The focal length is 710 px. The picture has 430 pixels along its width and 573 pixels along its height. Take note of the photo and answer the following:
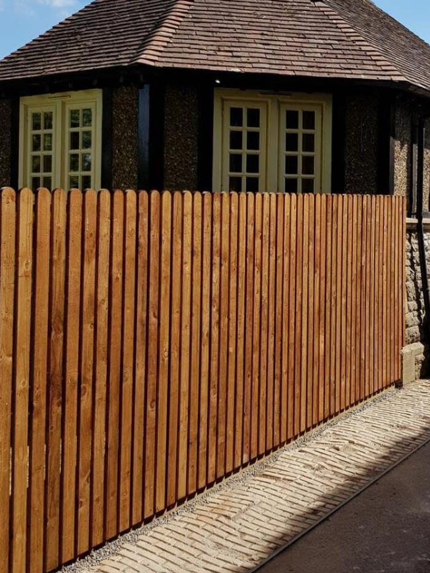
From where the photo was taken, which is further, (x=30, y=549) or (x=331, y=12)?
(x=331, y=12)

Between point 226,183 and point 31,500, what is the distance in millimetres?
6304

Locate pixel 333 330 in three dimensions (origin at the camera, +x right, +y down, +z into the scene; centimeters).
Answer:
(117, 43, 701)

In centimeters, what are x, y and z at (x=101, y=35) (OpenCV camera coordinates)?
(-176, -388, 1075)

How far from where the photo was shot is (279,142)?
9529mm

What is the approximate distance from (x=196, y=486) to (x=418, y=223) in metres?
6.08

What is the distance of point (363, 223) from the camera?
764cm

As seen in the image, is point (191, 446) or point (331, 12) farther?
point (331, 12)

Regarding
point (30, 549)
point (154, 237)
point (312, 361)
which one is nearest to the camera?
point (30, 549)

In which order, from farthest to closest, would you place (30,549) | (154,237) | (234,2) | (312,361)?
(234,2) > (312,361) > (154,237) > (30,549)

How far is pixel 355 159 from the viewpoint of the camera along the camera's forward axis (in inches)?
384

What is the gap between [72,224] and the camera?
158 inches

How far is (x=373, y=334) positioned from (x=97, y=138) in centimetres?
471

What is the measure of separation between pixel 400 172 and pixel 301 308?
445cm

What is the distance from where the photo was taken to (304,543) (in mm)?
4667

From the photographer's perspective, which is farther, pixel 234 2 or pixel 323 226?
pixel 234 2

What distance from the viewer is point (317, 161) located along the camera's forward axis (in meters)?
9.71

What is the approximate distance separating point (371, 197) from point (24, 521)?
5266 millimetres

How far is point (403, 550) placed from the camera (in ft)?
15.0

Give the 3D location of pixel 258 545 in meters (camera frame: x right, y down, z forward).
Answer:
(0.28, 1.62, 4.63)

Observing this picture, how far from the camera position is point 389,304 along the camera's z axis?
8440 millimetres

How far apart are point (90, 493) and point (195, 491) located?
117cm

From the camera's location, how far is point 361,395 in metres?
7.87
